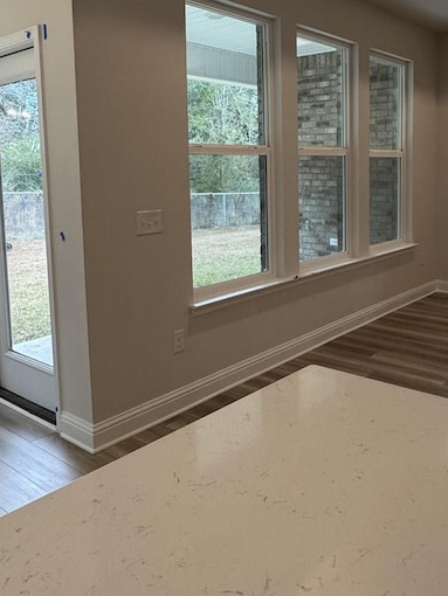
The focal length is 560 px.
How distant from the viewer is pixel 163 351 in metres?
3.13

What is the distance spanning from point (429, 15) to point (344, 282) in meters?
2.57

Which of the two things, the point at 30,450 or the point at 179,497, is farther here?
the point at 30,450

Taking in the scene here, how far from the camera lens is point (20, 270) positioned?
3.38m

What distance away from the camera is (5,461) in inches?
113

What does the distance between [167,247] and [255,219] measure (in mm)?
906

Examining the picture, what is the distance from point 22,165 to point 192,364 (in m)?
1.49

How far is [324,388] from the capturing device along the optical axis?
1.22m

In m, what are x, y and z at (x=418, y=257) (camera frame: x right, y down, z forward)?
(1.97, -0.41, 5.56)

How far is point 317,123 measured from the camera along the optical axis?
4.13m

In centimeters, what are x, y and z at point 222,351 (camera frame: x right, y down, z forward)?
(0, 32, 352)

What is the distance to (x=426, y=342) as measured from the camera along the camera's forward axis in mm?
4325

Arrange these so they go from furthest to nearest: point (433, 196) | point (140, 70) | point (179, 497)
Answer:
point (433, 196) → point (140, 70) → point (179, 497)

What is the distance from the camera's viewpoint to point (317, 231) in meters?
4.28

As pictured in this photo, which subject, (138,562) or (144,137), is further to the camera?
(144,137)

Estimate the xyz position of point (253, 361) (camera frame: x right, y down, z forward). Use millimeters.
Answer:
(197, 406, 3744)

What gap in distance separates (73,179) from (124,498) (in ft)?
6.68

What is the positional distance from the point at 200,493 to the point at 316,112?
12.2ft

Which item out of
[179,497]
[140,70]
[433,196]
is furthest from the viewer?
[433,196]

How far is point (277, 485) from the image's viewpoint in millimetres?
879

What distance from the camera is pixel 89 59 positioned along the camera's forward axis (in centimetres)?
252

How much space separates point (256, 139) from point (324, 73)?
1063mm

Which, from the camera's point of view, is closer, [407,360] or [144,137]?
[144,137]
